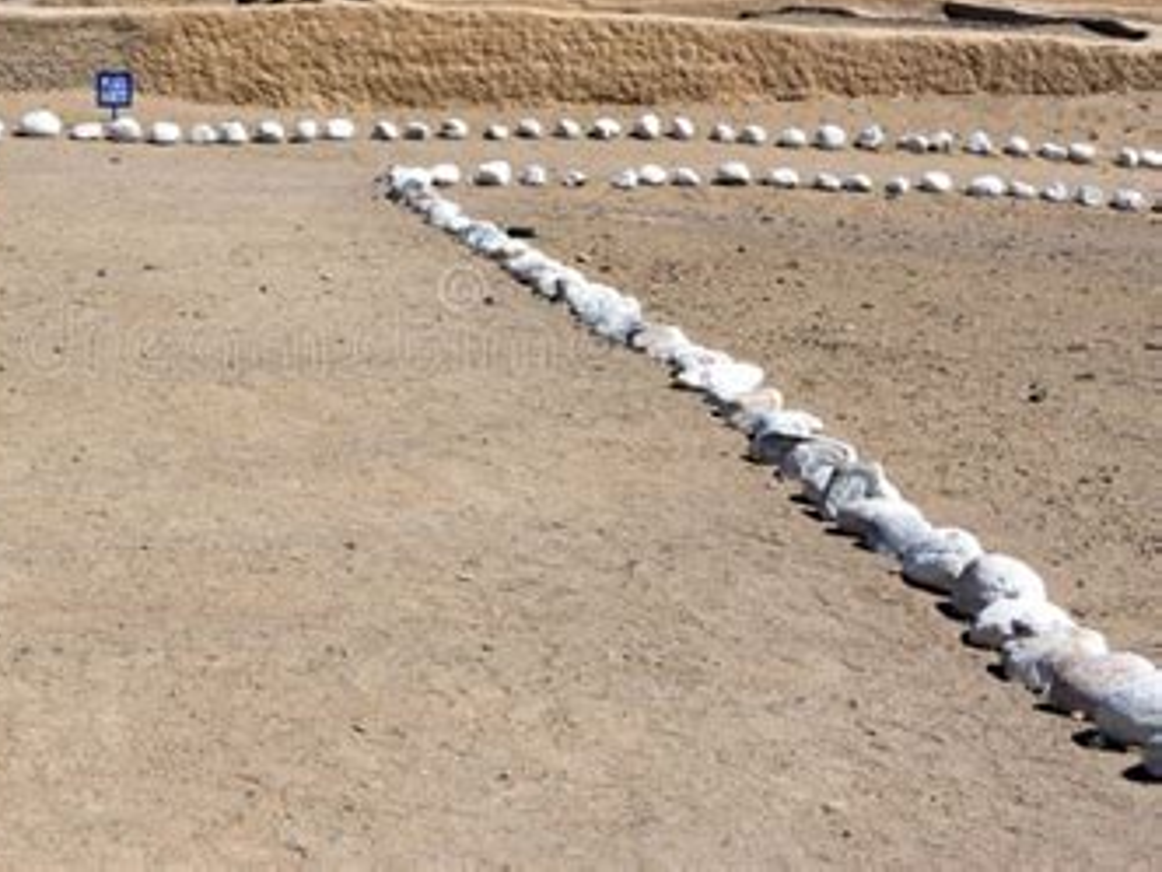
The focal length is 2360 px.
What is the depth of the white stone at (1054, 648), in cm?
492.2
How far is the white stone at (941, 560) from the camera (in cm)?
550.2
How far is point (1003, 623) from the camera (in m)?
5.094
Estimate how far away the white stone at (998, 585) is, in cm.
530.1
